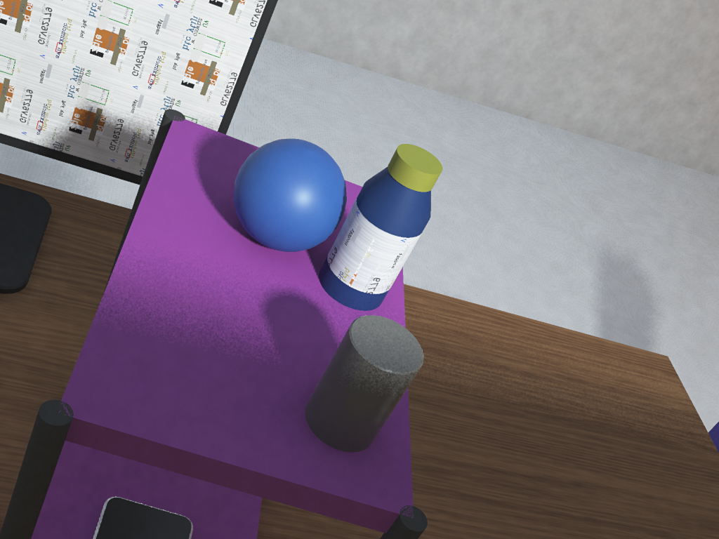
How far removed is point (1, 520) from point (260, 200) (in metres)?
0.368

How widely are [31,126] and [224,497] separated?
1.307 ft

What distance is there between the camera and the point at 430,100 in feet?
11.203

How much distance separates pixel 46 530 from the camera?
0.701 m

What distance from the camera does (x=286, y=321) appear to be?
534 millimetres

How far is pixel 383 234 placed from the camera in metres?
0.537

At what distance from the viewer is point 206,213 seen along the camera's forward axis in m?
0.585

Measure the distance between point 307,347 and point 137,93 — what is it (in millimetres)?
434

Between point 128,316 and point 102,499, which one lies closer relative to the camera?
point 128,316

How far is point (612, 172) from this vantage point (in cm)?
362.1

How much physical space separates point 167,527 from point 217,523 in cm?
4.9

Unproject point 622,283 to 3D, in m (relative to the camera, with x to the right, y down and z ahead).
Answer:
(0.847, 0.046, 2.903)

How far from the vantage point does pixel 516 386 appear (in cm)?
113.0

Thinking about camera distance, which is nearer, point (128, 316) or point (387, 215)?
point (128, 316)

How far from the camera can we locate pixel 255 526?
0.785 metres

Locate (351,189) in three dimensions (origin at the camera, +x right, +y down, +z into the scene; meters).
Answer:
(-0.006, -0.061, 0.686)
